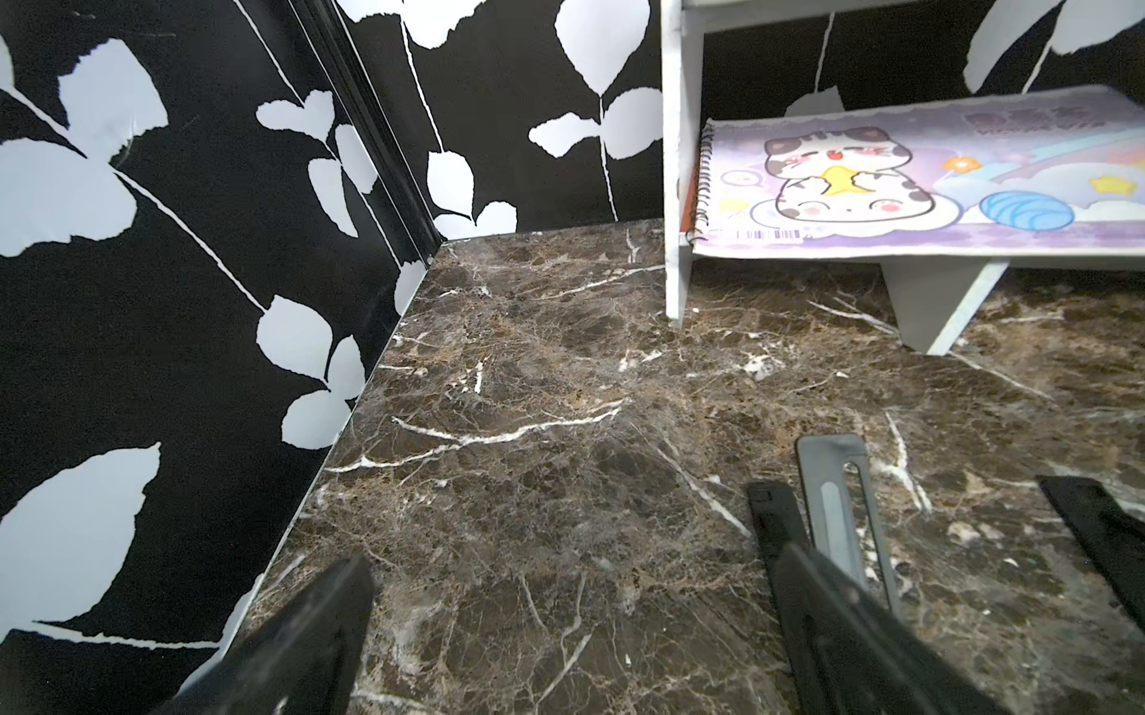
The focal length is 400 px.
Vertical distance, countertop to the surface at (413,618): 0 centimetres.
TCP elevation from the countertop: 20 centimetres.
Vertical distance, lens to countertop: 30 centimetres.
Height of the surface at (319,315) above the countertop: 5 centimetres.
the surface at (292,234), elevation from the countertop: 12 centimetres.
